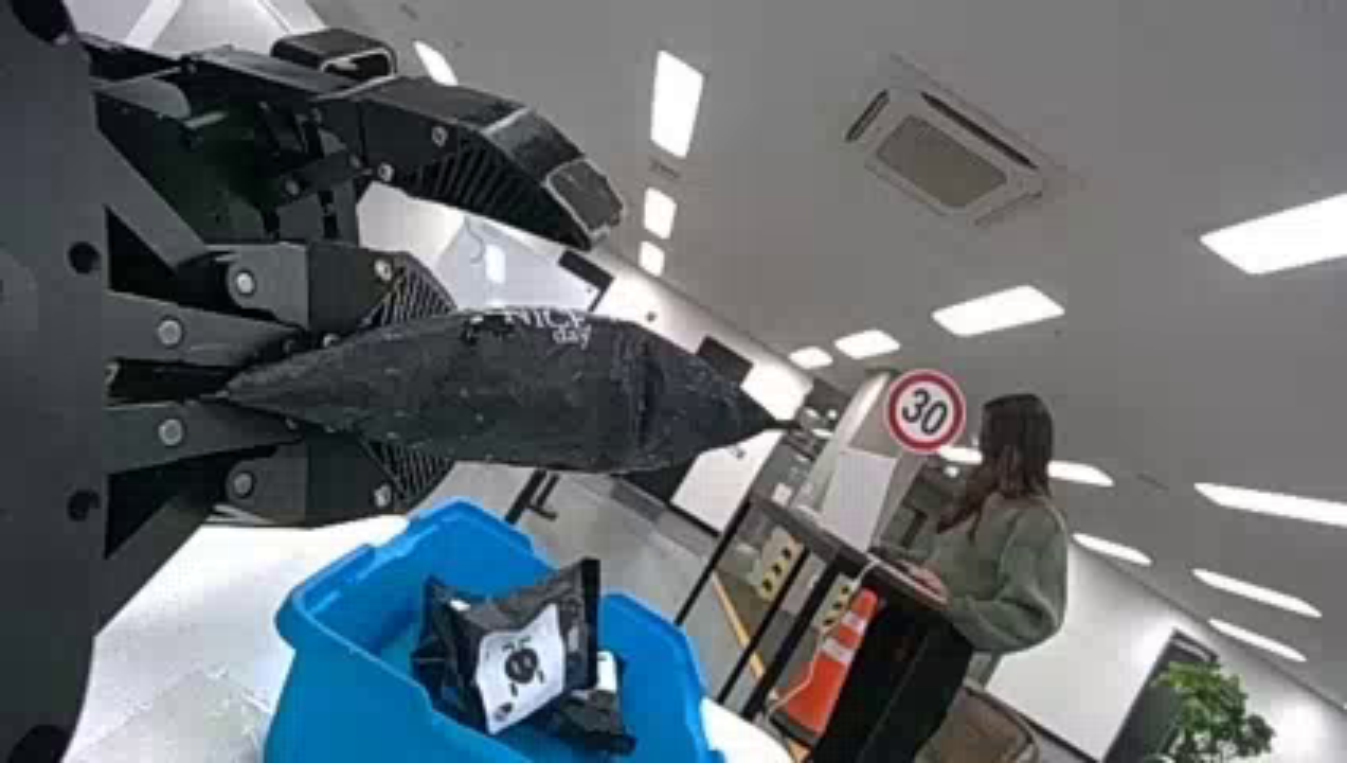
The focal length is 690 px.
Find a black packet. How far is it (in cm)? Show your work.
Pixel: (506, 650)
Endpoints: (413, 663), (596, 639)
Apparent size = √((596 - 413)² + (663 - 639)²) = 185 px
True size ≈ 11.4 cm
Distance from the camera = focal length · true size / apparent size = 690 · 11.4 / 185 = 42.5 cm
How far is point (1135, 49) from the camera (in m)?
2.144
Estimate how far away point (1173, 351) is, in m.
3.482
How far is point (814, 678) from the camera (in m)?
3.509
